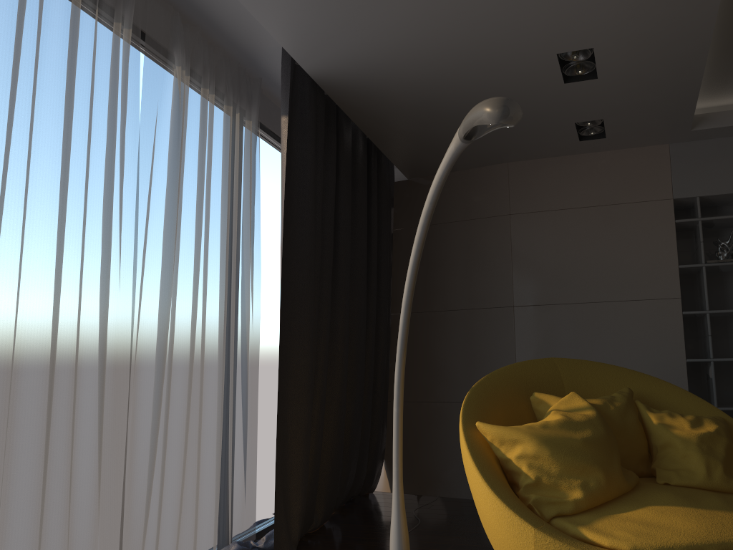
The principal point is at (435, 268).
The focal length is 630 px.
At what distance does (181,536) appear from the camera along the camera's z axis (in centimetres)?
290

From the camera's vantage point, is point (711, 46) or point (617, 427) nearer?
point (617, 427)

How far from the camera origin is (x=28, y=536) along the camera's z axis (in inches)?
80.9

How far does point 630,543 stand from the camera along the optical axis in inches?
82.9

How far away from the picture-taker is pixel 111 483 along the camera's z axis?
96.9 inches

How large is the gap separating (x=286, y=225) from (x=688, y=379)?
306cm

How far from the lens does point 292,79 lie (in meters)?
3.48

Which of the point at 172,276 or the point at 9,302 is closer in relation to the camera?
the point at 9,302

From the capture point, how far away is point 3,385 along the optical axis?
6.57 ft

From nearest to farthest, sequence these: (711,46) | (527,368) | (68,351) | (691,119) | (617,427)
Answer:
(68,351), (617,427), (527,368), (711,46), (691,119)

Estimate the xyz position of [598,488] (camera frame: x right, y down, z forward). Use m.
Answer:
(0.62, 0.83, 2.39)

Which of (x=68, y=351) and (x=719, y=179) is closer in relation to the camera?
(x=68, y=351)

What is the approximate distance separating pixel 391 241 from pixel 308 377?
204 cm

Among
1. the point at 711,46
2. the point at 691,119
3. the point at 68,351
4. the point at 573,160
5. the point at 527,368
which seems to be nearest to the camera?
the point at 68,351

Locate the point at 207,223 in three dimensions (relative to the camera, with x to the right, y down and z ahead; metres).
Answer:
(-1.16, -0.23, 3.19)

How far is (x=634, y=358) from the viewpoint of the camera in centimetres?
434

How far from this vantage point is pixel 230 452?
328cm

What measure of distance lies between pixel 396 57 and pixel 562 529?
2.28 m

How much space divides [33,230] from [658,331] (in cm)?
366

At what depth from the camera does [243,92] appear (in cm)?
364

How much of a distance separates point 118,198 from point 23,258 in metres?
0.48

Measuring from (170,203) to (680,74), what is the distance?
2682 mm

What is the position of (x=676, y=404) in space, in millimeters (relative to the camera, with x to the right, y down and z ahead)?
(1212, 682, 3169)
